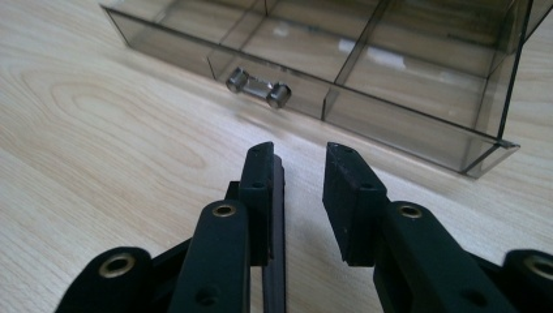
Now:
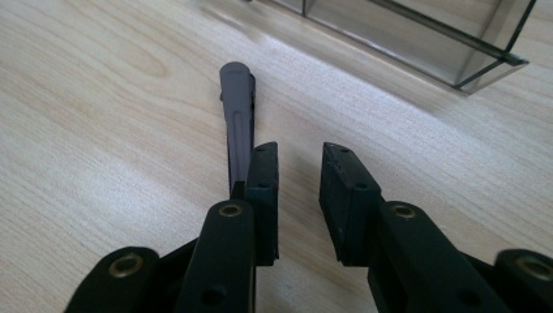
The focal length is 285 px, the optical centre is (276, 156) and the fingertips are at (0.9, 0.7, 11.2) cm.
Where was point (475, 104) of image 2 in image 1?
[484, 188]
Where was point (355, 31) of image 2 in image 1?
[366, 131]
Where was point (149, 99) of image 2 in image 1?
[187, 187]
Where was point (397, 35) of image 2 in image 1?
[402, 133]
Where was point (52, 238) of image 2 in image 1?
out of view
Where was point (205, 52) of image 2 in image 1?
[239, 148]
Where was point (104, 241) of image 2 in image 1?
out of view
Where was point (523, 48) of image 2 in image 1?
[512, 139]
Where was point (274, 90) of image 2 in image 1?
[300, 178]
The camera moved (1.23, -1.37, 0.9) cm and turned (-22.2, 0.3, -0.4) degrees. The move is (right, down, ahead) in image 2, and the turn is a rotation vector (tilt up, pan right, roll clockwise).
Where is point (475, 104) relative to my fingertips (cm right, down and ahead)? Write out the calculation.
Same point in image 1: (484, 188)
Lens distortion: small
Corrected for the turn = (484, 188) rotated by (22.2, -0.3, 0.4) degrees = (488, 77)
Disparity in y = 77 - 104 = -27 px
Pixels from centre = 77 - 156 = -79 px
Depth = (focal length × move down - pixels from centre × move ahead) / disparity = (285 × (-1.37) - (-79) × 0.9) / (-27) = (-390.45 - (-71.1)) / (-27) = -319.35 / (-27) = 11.8 cm
Right of the camera ≈ 8.4 cm
Down from the camera ≈ -2.2 cm
From the fingertips = (right, down, depth) - fingertips = (8.4, -2.2, 11.8) - (0.9, 0.7, 11.2) = (7.5, -2.9, 0.6) cm
Would closing now pinch that exact spot? no
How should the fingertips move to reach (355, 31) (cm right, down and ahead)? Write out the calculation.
Same point in image 1: (366, 131)
Lens distortion: small
Corrected for the turn = (366, 131) rotated by (22.2, -0.3, 0.4) degrees = (376, 10)
Disparity in x = 376 - 355 = 21 px
Pixels from centre = 376 - 276 = 100 px
Depth = (focal length × move right - pixels from centre × move ahead) / disparity = (285 × 1.23 - 100 × 0.9) / 21 = (350.55 - 90) / 21 = 260.55 / 21 = 12.4 cm
Right of the camera = (x - centre x) × depth / focal length = (355 - 276) × 12.4 / 285 = 3.4 cm
Down from the camera = (y - centre y) × depth / focal length = (31 - 156) × 12.4 / 285 = -5.4 cm
From the fingertips = (right, down, depth) - fingertips = (3.4, -5.4, 12.4) - (0.9, 0.7, 11.2) = (2.5, -6.1, 1.2) cm
Would closing now pinch that exact spot? no
